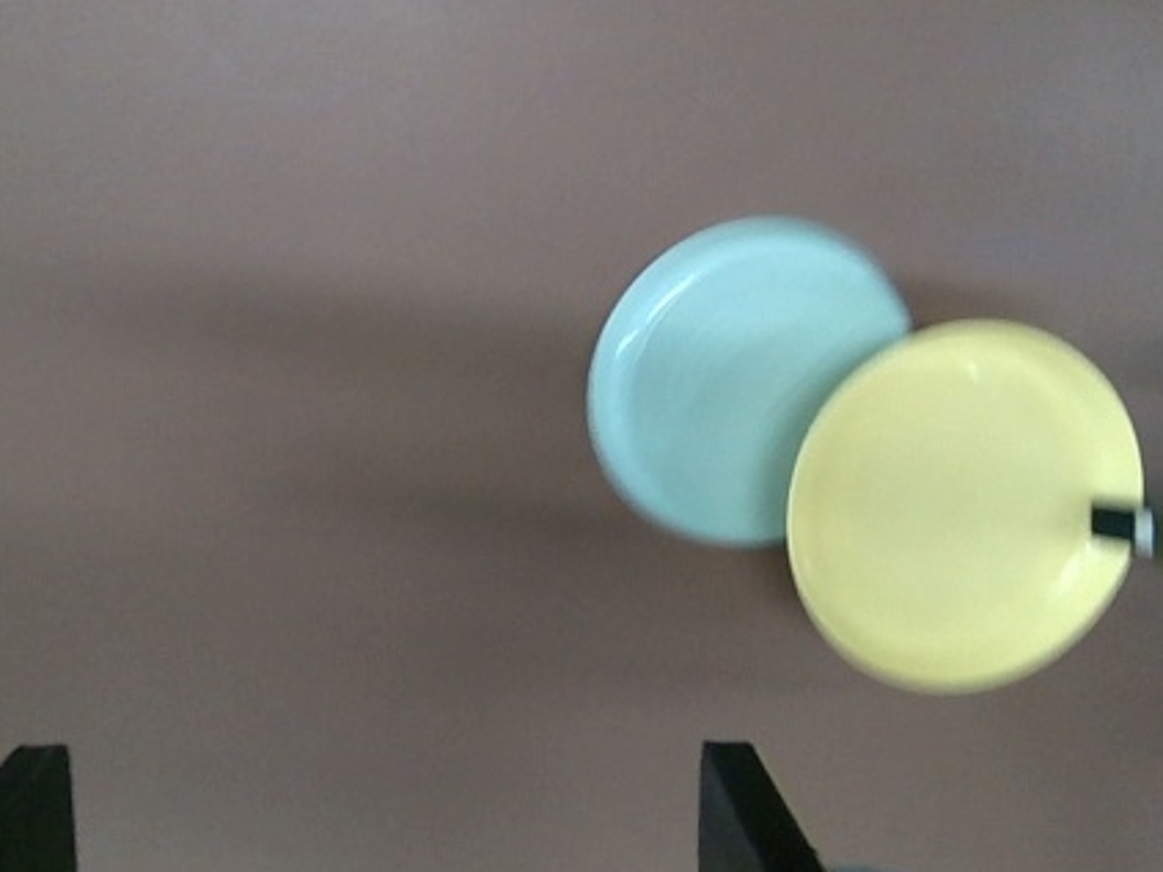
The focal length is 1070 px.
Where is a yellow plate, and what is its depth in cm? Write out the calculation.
Location: (955, 469)
Endpoints: (966, 323), (966, 689)
Size in the image = 689 - 323 = 366 px
Actual size ~ 20.1 cm
Depth = focal length * actual size / size in the image = 1070 * 20.1 / 366 = 58.8 cm
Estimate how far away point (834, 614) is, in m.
0.561
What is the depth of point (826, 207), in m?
0.564
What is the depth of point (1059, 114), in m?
0.562
